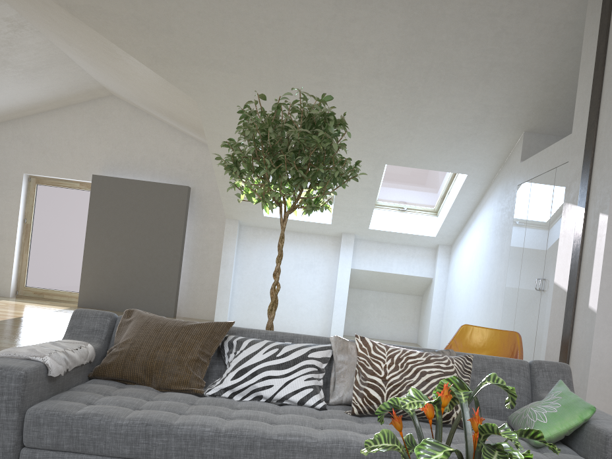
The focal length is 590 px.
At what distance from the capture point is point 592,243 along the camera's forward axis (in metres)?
4.05

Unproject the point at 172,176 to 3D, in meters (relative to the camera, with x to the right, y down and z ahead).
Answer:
(-2.31, -0.91, 10.52)

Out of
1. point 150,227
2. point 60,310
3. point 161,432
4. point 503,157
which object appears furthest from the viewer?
point 150,227

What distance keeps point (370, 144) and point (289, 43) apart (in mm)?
1749

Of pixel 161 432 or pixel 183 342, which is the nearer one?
pixel 161 432

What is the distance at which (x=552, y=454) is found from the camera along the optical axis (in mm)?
2120

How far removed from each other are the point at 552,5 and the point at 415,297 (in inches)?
239

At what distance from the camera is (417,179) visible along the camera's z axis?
8.38 meters

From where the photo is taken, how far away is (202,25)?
5.77 metres

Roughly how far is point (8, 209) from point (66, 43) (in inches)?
159

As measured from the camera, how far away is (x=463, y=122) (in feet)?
21.3

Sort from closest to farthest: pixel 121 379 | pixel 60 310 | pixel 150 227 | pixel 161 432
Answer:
pixel 161 432 → pixel 121 379 → pixel 60 310 → pixel 150 227

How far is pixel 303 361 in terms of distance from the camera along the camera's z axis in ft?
8.66

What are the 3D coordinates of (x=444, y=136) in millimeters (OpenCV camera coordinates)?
(1593, -1063, 6769)

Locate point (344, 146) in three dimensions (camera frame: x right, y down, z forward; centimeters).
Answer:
(22, -46, 329)

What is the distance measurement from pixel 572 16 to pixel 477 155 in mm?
2190

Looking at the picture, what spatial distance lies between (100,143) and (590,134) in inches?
334

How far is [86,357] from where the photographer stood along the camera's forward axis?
2588 mm

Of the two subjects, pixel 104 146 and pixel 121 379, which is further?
pixel 104 146

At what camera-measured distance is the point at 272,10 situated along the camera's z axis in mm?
5487

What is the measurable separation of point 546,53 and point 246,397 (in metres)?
4.50

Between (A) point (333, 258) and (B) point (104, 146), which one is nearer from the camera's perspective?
(A) point (333, 258)

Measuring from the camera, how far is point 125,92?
372 inches
